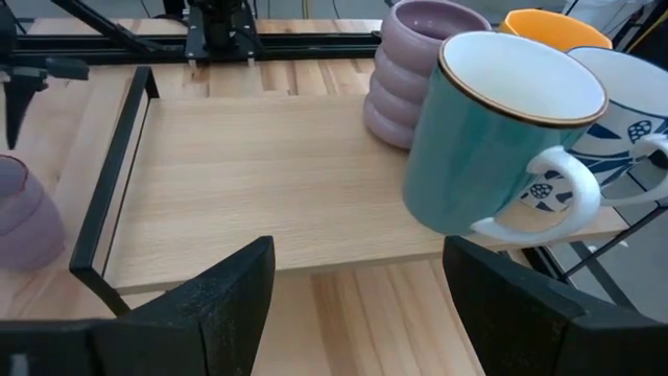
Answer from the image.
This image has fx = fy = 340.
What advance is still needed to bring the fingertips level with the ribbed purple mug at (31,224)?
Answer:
19.3 centimeters
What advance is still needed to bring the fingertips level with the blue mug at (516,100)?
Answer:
8.7 centimeters
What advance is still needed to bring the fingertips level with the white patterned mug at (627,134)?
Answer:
11.4 centimeters
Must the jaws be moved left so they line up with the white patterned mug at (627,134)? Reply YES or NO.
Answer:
NO
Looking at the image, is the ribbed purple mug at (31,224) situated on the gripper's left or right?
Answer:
left
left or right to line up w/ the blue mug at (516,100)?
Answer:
right
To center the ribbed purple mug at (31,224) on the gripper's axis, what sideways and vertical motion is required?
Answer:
left: 29.8 centimeters, down: 8.8 centimeters
